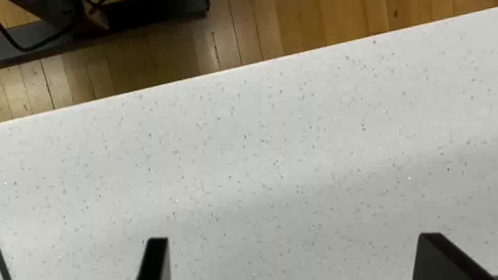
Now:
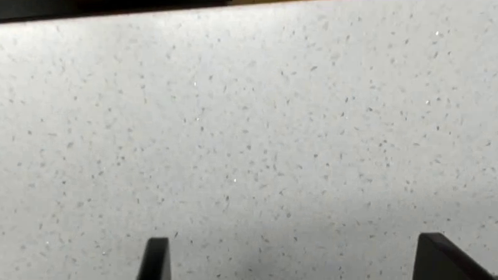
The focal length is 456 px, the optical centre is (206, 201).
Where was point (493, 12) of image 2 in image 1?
[341, 62]
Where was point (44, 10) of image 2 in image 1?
[46, 45]
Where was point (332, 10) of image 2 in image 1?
[226, 78]
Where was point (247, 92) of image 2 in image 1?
[177, 140]
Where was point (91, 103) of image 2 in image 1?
[74, 162]
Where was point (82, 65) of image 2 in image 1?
[65, 139]
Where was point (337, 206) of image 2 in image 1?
[251, 209]
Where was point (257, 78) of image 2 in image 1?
[182, 130]
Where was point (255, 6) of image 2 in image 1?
[173, 83]
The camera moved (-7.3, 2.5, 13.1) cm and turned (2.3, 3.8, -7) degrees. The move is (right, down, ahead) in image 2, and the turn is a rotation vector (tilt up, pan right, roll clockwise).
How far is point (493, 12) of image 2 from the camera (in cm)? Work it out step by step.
In image 1: (341, 62)
Lens distortion: small
Without the rotation = (341, 62) rotated by (-2.3, -3.8, 7) degrees = (322, 99)
Parallax in x = 322 - 493 = -171 px
Pixels from centre = 322 - 206 = 116 px
Depth = (focal length * move right - pixels from centre * move ahead) / parallax = (456 * (-7.3) - 116 * 13.1) / (-171) = (-3328.8 - 1519.6) / (-171) = -4848.4 / (-171) = 28.4 cm
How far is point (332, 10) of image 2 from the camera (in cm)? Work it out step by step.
In image 1: (226, 78)
Lens distortion: small
Without the rotation = (226, 78) rotated by (-2.3, -3.8, 7) degrees = (209, 99)
Parallax in x = 209 - 332 = -123 px
Pixels from centre = 209 - 206 = 3 px
Depth = (focal length * move right - pixels from centre * move ahead) / parallax = (456 * (-7.3) - 3 * 13.1) / (-123) = (-3328.8 - 39.3) / (-123) = -3368.1 / (-123) = 27.4 cm
